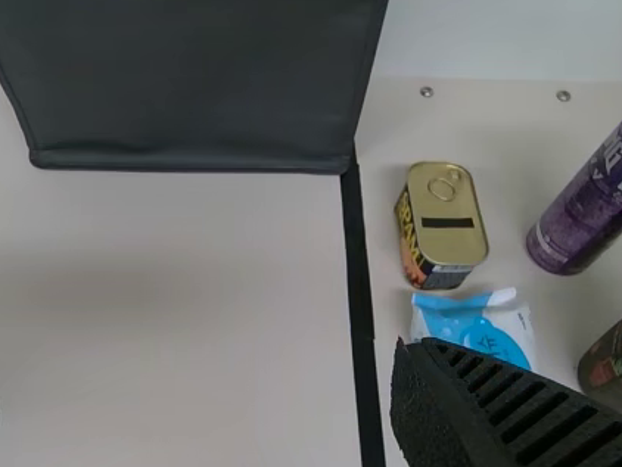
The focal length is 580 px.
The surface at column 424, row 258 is four centimetres above the table.
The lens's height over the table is forty-four centimetres.
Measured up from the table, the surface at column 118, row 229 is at zero centimetres.
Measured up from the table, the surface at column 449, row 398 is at thirty-five centimetres.
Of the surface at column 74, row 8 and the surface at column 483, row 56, the surface at column 483, row 56 is lower.
